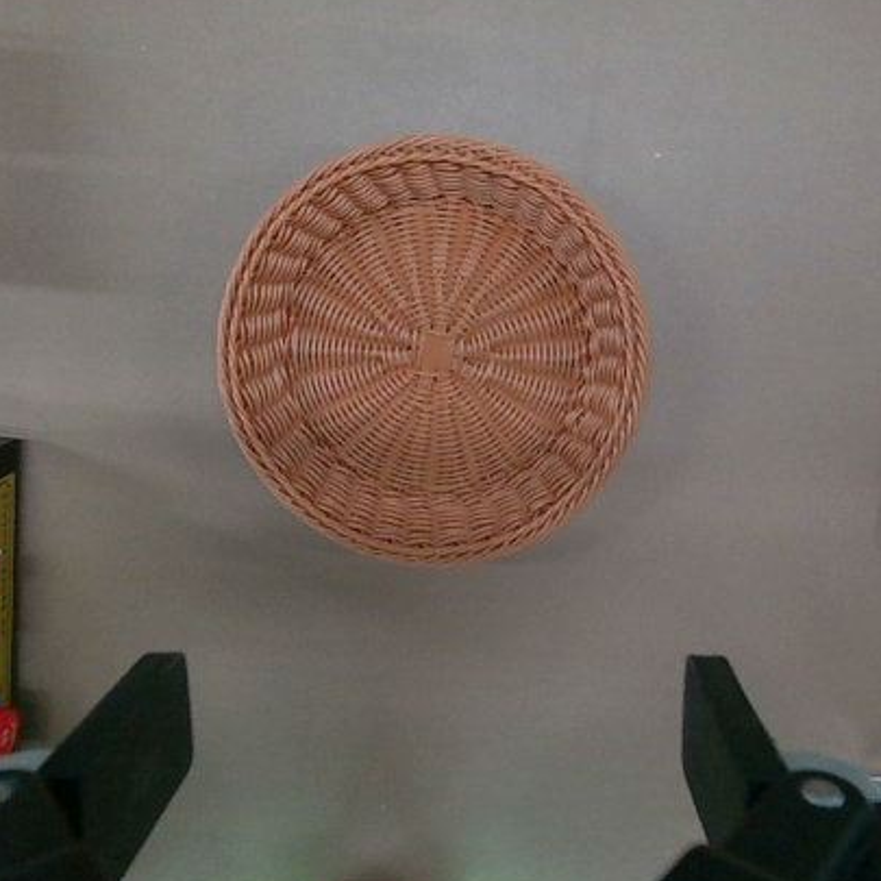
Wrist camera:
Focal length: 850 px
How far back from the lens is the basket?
Roughly 61.2 cm.
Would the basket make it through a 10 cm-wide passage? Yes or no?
No.
